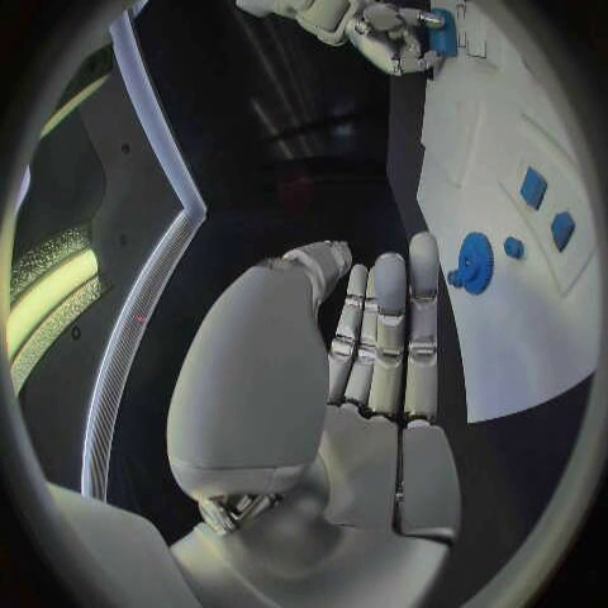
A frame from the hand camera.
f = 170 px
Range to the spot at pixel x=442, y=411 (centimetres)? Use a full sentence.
The camera sees the spot at pixel x=442, y=411 at a depth of 23.1cm.
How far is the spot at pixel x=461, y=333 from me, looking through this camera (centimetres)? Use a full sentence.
The camera sees the spot at pixel x=461, y=333 at a depth of 18.7cm.
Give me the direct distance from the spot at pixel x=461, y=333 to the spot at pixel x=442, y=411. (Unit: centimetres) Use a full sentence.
Measured in 3D, the distance from the spot at pixel x=461, y=333 to the spot at pixel x=442, y=411 is 13.1cm.
